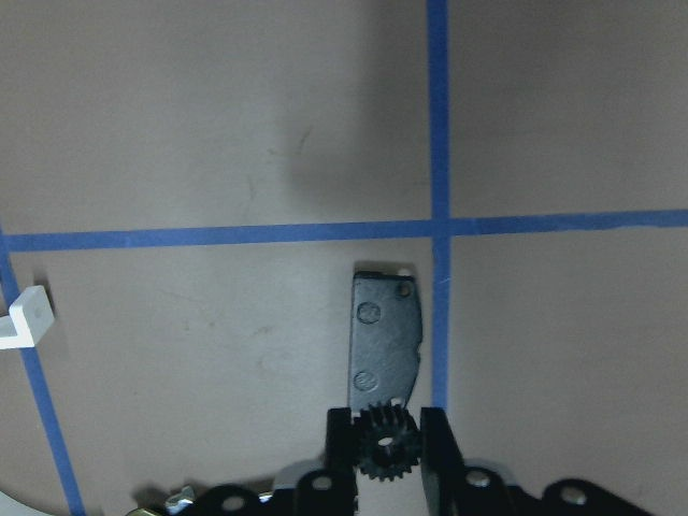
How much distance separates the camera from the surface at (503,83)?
Around 24.8 centimetres.

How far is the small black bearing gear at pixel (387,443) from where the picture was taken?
Around 15.8 centimetres.

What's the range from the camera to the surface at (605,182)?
Around 26.6 centimetres.

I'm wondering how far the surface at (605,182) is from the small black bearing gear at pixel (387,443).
Around 19.3 centimetres.

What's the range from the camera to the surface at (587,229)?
Around 27.5 centimetres.

